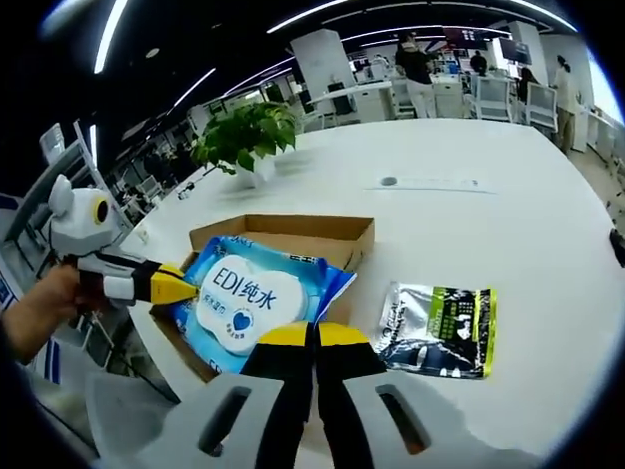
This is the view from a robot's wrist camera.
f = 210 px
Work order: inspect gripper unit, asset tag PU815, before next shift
**how far away is the pack located at column 253, row 301 from the camera in this shot
Use m. Answer in a sentence.**
In this image, the depth of the pack located at column 253, row 301 is roughly 0.146 m.

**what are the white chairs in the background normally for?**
Sitting on

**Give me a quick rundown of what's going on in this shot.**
A hand-held gripper with yellow tips is at a blue soft pack in an open cardboard box on a white table. A silver, black and green packet lies beside the box, and a leafy plant stands further back. Behind it is a busy open office with people, desks and chairs.

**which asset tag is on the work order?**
The asset tag on the work order is PU815.

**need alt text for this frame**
A yellow-tipped gripper reaches a blue pack in a cardboard box on a white office table.

